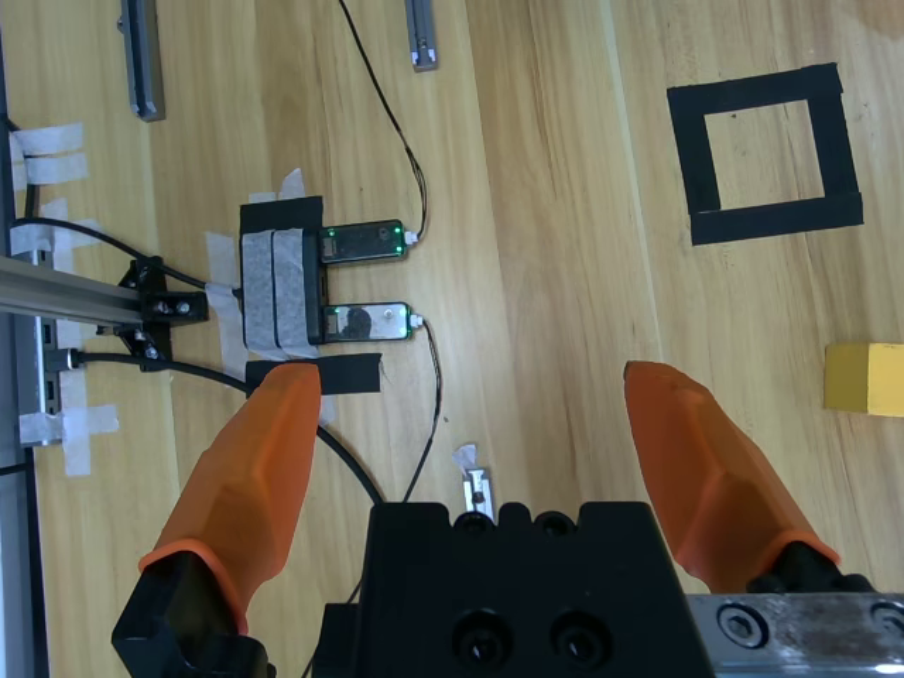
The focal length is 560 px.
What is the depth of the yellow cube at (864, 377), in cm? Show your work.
Real span ≈ 3.8 cm
Edges: (864, 343), (864, 413)
Apparent span = 413 - 343 = 70 px
Distance from the camera = focal length * real span / apparent span = 560 * 3.8 / 70 = 30.4 cm
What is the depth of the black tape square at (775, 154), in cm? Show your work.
Real span ≈ 10.2 cm
Edges: (682, 169), (849, 143)
Apparent span = sqrt((849 - 682)^2 + (169 - 143)^2) = 169 px
Distance from the camera = focal length * real span / apparent span = 560 * 10.2 / 169 = 33.8 cm
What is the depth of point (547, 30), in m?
0.356
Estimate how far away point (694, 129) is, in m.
0.345
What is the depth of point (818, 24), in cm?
34.2
